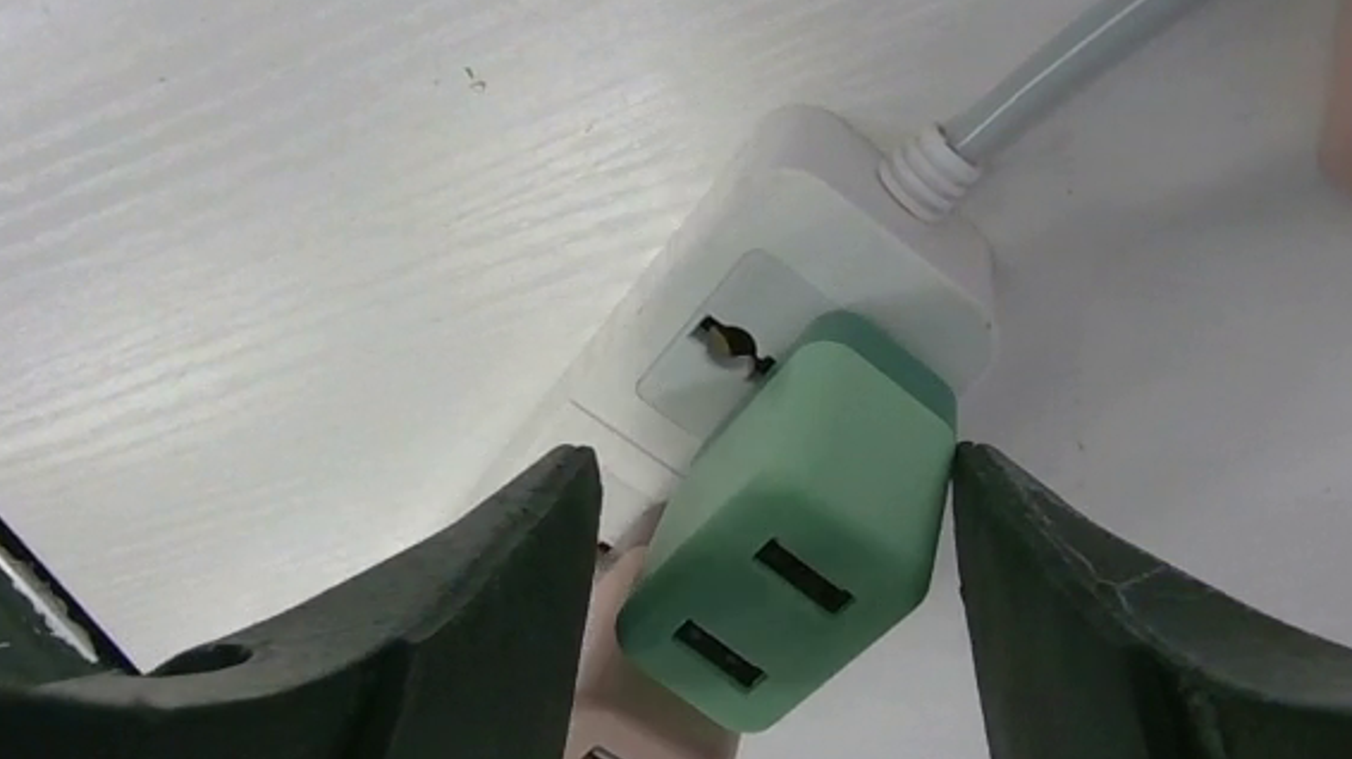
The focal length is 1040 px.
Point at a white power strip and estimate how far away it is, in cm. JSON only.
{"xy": [796, 247], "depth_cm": 15.2}
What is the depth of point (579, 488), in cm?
13.3
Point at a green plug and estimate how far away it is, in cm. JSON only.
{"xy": [789, 559], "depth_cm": 13.0}
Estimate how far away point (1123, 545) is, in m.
0.101
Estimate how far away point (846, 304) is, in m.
0.155
